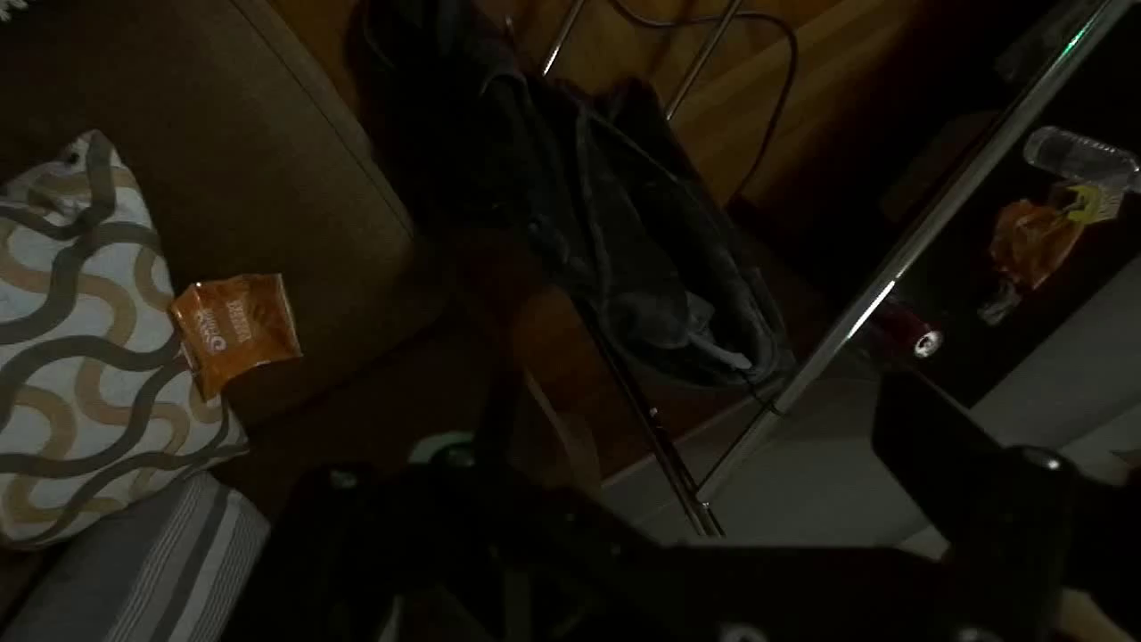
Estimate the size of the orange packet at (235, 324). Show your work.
Physical size: about 11.8 cm
Endpoints: (221, 280), (250, 369)
Size in the image = sqrt((250 - 221)^2 + (369 - 280)^2) = 94 px
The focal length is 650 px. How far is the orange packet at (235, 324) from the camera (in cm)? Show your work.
Depth = focal length * physical size / size in the image = 650 * 11.8 / 94 = 81.6 cm
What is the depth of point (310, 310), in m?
0.86
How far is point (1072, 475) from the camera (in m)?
0.11
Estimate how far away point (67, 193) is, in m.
0.66
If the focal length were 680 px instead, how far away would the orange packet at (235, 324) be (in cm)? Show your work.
Depth = focal length * physical size / size in the image = 680 * 11.8 / 94 = 85.4 cm
